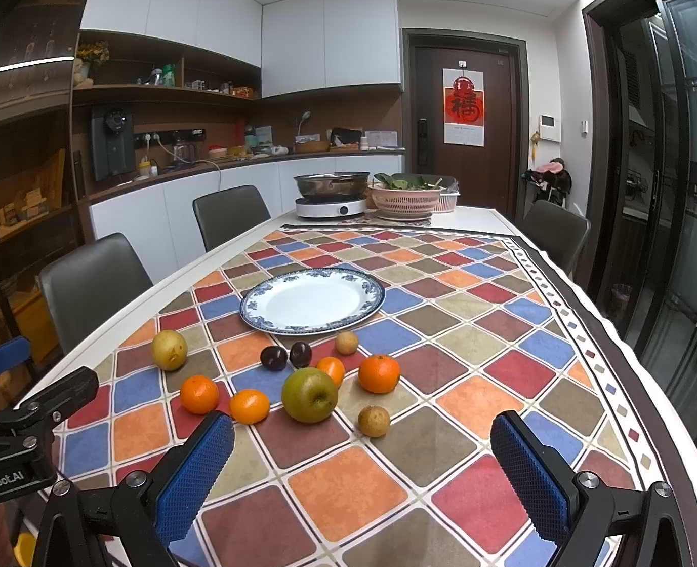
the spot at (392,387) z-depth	27.7 cm
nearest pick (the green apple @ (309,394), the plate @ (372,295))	the green apple
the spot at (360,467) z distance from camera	21.0 cm
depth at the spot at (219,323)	43.1 cm
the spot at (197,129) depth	175.7 cm
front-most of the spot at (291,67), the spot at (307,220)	the spot at (307,220)
